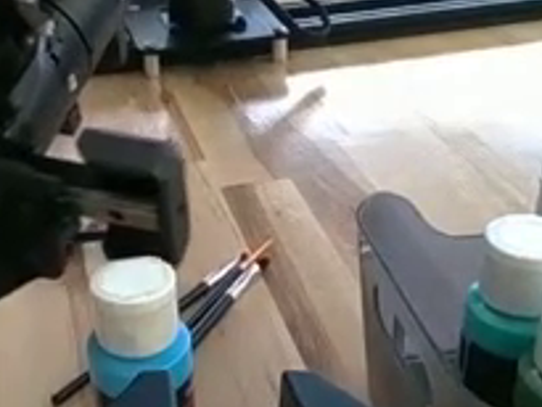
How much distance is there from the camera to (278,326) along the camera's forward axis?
0.41 metres

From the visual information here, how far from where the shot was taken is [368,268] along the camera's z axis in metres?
0.34

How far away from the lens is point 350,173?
543 millimetres

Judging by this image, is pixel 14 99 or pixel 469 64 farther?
pixel 469 64

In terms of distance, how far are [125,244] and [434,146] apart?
31.7 cm

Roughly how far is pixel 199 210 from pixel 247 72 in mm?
223

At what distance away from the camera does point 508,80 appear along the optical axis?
675mm

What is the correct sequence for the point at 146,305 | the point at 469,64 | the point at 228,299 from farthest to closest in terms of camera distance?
the point at 469,64
the point at 228,299
the point at 146,305

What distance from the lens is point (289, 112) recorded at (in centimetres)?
62.5

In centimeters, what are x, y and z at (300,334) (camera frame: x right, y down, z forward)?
(1.2, 6.1, 39.9)

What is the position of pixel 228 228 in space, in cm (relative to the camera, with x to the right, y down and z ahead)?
(-2.5, 1.5, 48.4)

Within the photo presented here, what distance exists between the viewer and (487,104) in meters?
0.64

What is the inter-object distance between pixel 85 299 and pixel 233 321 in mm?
78

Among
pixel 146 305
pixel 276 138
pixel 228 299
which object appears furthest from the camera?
pixel 276 138

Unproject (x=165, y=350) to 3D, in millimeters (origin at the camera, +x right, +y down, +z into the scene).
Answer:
(-34, 46, 264)

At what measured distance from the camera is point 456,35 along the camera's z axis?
2.519 feet

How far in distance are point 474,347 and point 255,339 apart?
135mm

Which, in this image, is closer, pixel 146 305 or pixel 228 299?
pixel 146 305

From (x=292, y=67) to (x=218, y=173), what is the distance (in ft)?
0.63

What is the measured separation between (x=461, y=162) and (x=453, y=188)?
0.119ft

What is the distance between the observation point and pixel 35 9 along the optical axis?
293 millimetres

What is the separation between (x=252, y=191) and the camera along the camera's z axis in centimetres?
52.2
